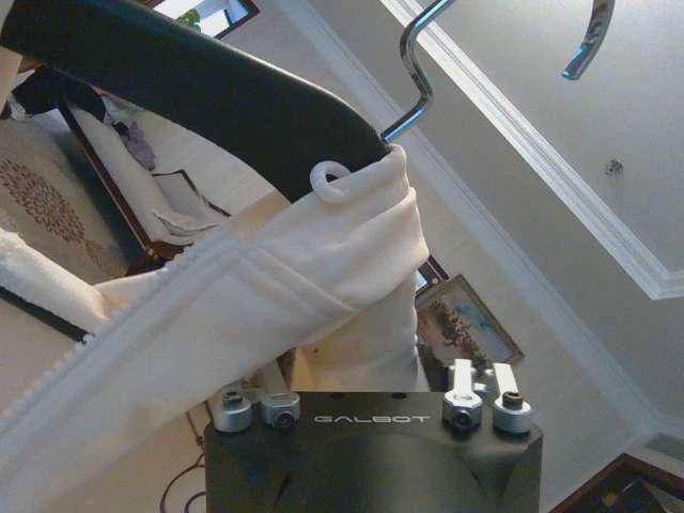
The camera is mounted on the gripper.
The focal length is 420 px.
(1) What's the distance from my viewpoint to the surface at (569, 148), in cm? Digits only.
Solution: 237
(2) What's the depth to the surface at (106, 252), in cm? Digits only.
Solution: 279
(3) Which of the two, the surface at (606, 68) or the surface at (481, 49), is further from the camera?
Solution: surface at (481, 49)
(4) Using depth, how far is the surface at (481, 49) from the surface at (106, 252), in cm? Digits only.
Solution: 271
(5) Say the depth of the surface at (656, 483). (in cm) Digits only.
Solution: 272
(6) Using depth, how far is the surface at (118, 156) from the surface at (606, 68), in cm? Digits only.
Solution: 307
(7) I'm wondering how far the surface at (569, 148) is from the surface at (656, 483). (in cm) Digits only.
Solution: 226
